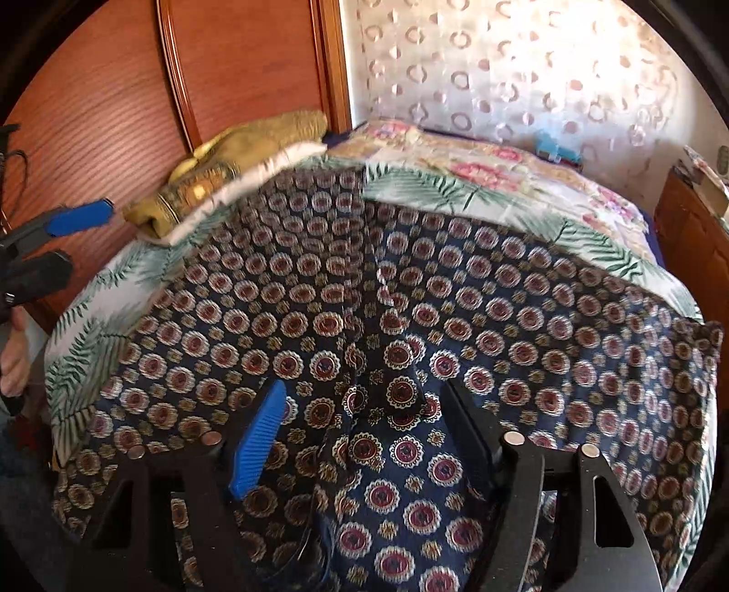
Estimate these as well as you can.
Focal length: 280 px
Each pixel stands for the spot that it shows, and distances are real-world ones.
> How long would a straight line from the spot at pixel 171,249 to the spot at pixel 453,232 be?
28.1 cm
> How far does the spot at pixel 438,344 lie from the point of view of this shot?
15.7 cm
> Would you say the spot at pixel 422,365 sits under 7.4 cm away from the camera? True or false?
False
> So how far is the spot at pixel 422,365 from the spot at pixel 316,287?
8.7 cm
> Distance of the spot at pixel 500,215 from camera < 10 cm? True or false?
False
